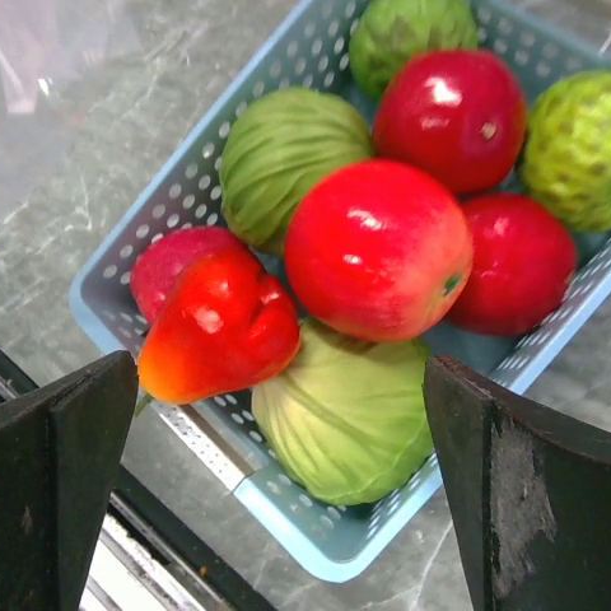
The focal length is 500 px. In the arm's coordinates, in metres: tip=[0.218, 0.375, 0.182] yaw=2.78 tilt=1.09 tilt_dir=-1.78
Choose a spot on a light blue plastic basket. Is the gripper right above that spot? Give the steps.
Light blue plastic basket: at (321, 541)
Where the gripper would land: (343, 372)
Gap right in the picture ≈ -0.013 m
Gap up in the picture ≈ -0.076 m
Picture right, in the arm's axes = (cos(yaw), sin(yaw)) = (cos(2.78), sin(2.78)) = (-0.935, 0.354)
Picture up, in the arm's axes = (-sin(yaw), cos(yaw)) = (-0.354, -0.935)
Move = gap right × picture right + gap up × picture up = -0.013 × (-0.935, 0.354) + (-0.076) × (-0.354, -0.935) = (0.039, 0.066) m
Target = tip + move = (0.218, 0.375) + (0.039, 0.066) = (0.257, 0.441) m
Distance to move = √(0.039² + 0.066²) = 0.077 m
Lined up (within 0.02 m)? 0.077 ≥ 0.02, so no
